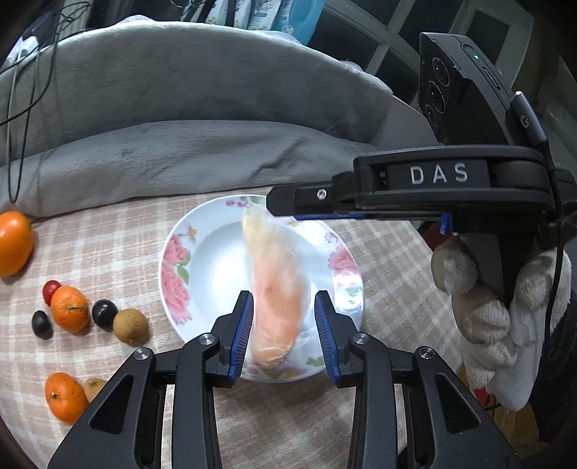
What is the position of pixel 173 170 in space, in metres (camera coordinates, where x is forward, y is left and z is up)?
(0.225, 0.128, 0.080)

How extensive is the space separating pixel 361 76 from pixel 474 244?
33.8 centimetres

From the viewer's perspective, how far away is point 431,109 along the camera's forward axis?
11.4 centimetres

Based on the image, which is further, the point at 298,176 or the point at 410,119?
the point at 410,119

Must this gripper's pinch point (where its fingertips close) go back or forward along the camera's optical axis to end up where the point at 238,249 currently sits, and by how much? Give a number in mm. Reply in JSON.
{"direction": "forward", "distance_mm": 87}

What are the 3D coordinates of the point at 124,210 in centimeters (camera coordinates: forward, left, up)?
(20.4, 18.2, 3.3)

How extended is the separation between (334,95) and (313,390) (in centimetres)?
38.2

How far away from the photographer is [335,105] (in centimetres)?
30.8

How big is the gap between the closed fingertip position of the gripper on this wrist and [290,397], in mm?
93

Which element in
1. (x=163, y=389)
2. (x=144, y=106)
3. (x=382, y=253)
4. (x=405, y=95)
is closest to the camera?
(x=163, y=389)

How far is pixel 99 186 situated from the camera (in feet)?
0.581

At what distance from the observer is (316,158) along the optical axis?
1.060 feet

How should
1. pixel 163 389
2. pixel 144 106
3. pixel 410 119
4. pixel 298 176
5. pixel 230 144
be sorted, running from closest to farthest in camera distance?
pixel 163 389 < pixel 144 106 < pixel 230 144 < pixel 298 176 < pixel 410 119

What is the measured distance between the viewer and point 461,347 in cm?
22.8

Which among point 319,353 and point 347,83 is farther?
point 347,83

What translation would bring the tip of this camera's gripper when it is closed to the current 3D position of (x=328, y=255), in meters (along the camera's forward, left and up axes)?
(0.098, -0.046, 0.018)

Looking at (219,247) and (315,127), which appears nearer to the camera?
(219,247)

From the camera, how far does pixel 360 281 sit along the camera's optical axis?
0.207 metres

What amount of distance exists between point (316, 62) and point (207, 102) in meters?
0.158

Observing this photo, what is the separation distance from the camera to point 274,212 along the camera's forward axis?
13.1cm

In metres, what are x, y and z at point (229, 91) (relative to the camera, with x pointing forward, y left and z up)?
(0.225, 0.069, 0.183)

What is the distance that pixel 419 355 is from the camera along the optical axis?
62 mm

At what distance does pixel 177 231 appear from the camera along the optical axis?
17.4cm

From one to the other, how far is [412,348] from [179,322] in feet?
0.802

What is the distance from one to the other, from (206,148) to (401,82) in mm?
1731

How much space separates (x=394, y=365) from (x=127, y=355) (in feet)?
0.589

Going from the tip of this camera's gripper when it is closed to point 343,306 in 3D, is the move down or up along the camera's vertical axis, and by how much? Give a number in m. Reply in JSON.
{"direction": "down", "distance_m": 0.026}
